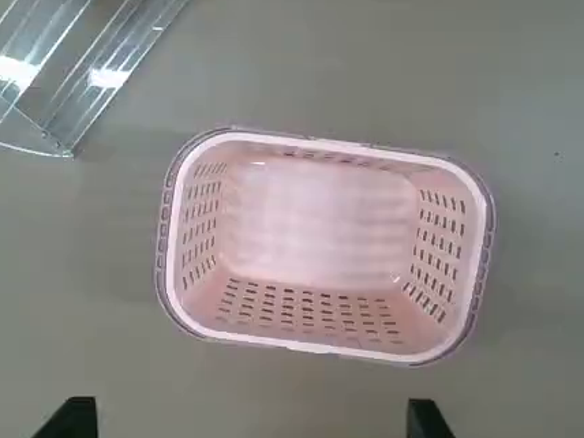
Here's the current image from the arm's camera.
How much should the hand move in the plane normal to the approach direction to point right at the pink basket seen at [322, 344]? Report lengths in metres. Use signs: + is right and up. (0.040, -0.096)
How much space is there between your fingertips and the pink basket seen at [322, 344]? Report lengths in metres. 0.354
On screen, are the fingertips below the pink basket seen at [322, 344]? yes
